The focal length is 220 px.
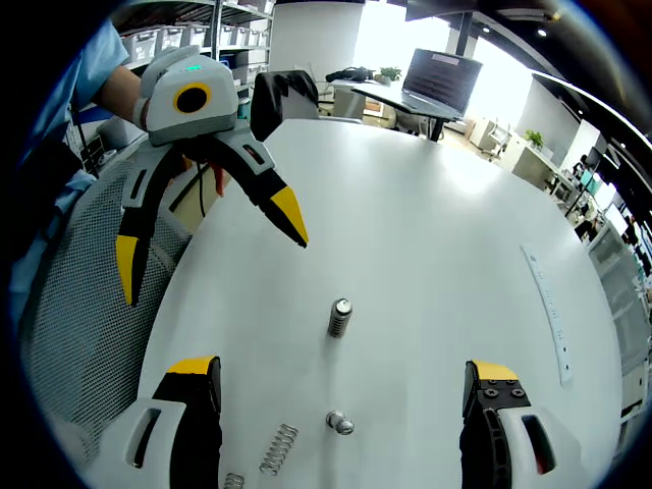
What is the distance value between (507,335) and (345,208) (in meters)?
0.29

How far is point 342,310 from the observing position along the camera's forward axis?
0.491 ft

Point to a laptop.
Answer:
(440, 78)

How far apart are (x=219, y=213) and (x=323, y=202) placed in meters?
0.16

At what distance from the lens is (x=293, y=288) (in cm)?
22.1

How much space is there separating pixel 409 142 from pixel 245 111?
2.40m

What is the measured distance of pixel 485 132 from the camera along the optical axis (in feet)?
8.11

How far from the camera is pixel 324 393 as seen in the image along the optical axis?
160mm

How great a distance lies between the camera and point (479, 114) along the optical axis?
8.161 ft

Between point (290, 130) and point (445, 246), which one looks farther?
point (290, 130)

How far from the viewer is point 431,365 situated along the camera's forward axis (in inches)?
7.17

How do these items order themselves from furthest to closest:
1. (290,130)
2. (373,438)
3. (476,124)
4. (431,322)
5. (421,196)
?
(476,124), (290,130), (421,196), (431,322), (373,438)

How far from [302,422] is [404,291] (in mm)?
171

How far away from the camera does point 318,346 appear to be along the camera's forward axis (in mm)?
187

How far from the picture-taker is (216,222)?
0.27 meters

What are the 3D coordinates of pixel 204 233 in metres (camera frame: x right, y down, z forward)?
(-0.177, -0.033, 0.252)

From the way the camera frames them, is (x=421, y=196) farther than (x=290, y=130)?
No

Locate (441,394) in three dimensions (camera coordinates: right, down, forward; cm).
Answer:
(10.4, 13.4, 16.3)
